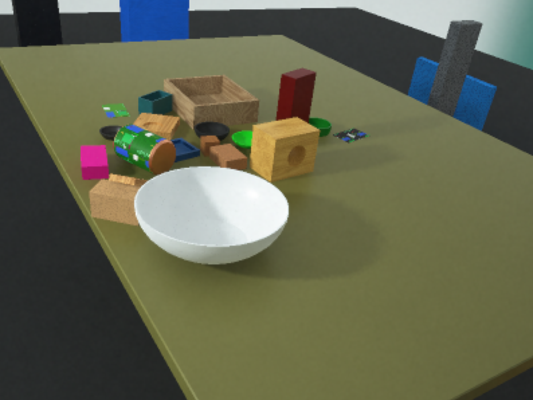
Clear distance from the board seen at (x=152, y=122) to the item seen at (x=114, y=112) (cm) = 4 cm
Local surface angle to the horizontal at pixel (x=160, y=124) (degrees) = 6 degrees
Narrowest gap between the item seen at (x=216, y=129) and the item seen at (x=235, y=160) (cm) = 5 cm
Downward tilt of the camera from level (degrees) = 30 degrees
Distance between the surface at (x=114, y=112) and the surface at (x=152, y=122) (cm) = 14 cm
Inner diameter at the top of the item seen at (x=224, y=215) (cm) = 24 cm
